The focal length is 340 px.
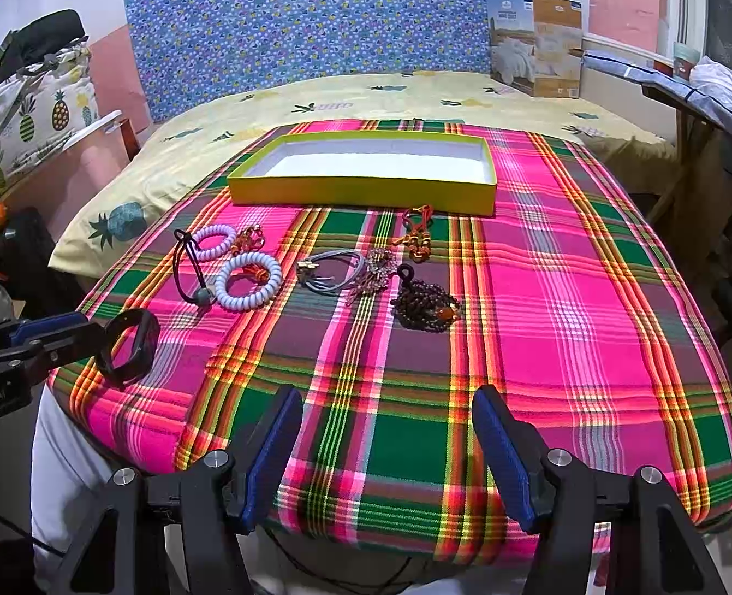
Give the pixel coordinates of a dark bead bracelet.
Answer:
(427, 307)

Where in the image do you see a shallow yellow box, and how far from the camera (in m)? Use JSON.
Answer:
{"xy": [360, 192], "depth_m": 0.306}

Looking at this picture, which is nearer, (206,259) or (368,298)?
(368,298)

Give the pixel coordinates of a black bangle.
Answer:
(128,347)

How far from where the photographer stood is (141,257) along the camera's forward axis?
0.29 metres

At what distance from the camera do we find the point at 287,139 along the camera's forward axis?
431mm

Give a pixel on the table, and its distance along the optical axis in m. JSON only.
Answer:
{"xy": [578, 323], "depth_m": 0.196}

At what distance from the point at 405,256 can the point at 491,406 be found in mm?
178

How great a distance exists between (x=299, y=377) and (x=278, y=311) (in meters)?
0.06

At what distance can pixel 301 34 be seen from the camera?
3.759 ft

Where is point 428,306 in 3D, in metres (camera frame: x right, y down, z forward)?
(0.040, 0.006, 0.210)

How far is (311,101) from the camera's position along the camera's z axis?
1.04 meters

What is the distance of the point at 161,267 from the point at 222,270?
0.297 ft

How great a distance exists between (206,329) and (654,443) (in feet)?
0.98

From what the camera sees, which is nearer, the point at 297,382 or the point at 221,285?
the point at 297,382

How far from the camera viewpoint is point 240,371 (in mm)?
189

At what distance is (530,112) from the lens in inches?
35.60

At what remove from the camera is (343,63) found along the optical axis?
128.7 cm

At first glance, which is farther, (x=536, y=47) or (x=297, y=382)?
(x=536, y=47)

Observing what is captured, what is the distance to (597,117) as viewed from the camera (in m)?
0.95

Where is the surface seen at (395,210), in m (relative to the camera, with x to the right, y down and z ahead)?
(0.027, -0.083, 0.311)
